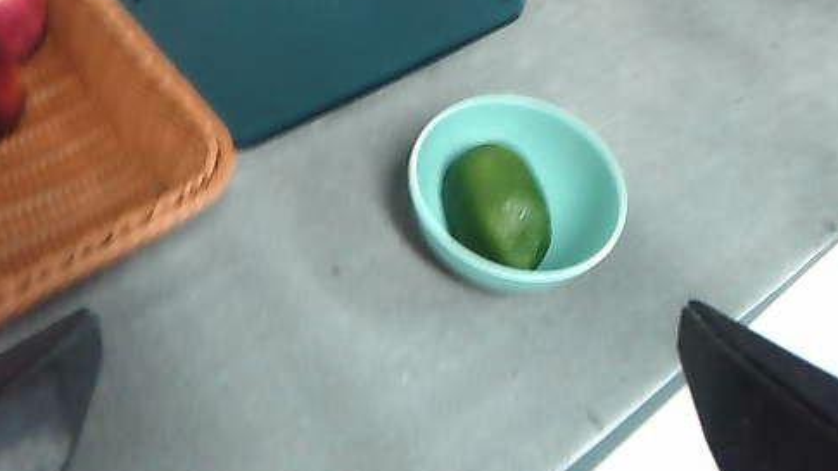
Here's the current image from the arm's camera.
> With the teal bowl at (577,173) as the reference, is the dark teal tray at (298,21) to its left or right in the image?
left
> Using the wrist camera's axes, express the position of the wicker basket at (116,154) relative to the dark teal tray at (298,21) as left/right, up/down and forward/back distances. Measure in centimetres. Positive means left and up and forward.
+10, -9, -9
> To put the dark teal tray at (298,21) at the teal bowl at (577,173), which way in the frame must it move? Answer with up or down.
down
